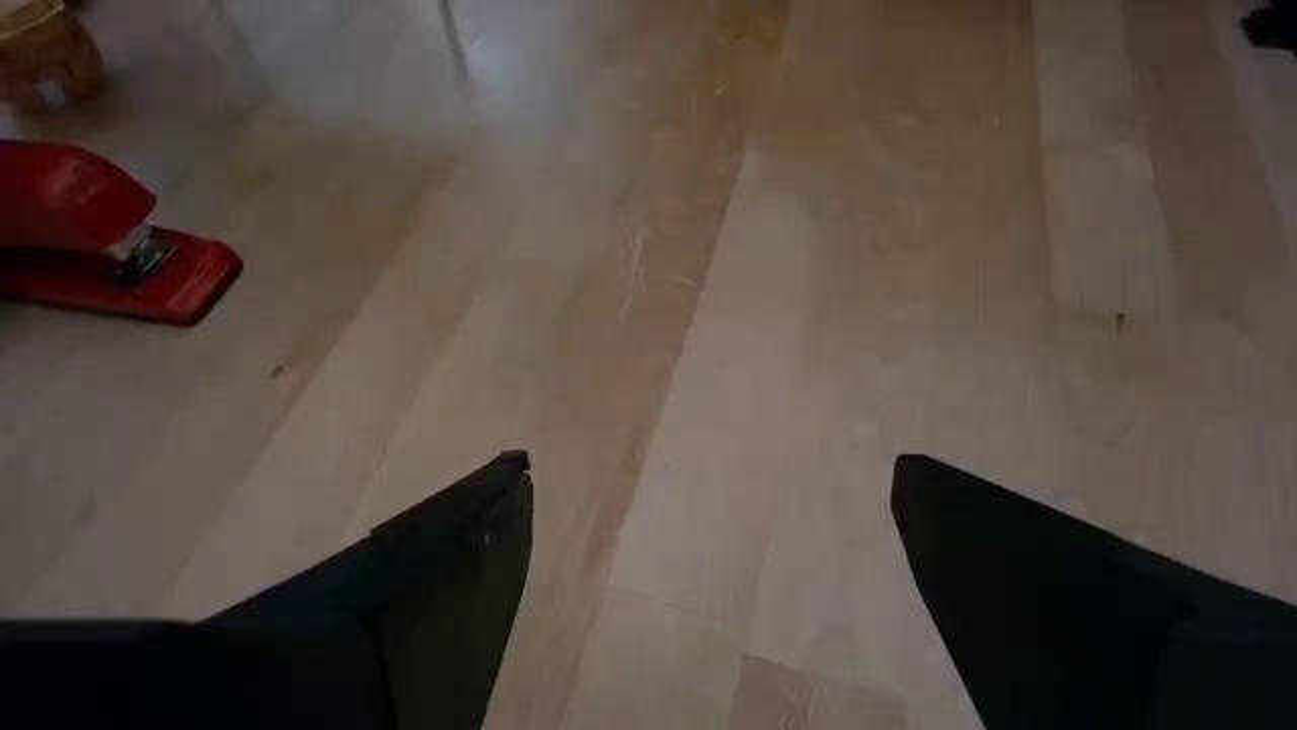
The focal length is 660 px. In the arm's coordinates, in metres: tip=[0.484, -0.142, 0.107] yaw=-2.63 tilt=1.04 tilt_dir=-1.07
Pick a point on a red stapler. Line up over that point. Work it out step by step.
Red stapler: at (88, 260)
Spot straight below the gripper: (690, 654)
Gap right in the image ≈ -0.240 m
Gap up in the image ≈ 0.149 m
Image right, in the arm's axes = (cos(yaw), sin(yaw)) = (cos(-2.63), sin(-2.63)) = (-0.872, -0.490)
Image up, in the arm's axes = (-sin(yaw), cos(yaw)) = (0.490, -0.872)
Move = gap right × image right + gap up × image up = -0.240 × (-0.872, -0.490) + 0.149 × (0.490, -0.872) = (0.282, -0.012) m
New position = tip + move = (0.484, -0.142) + (0.282, -0.012) = (0.766, -0.154) m
Distance to move = √(0.282² + (-0.012)²) = 0.282 m
Lined up before the move (within 0.02 m)? 0.282 ≥ 0.02, so no
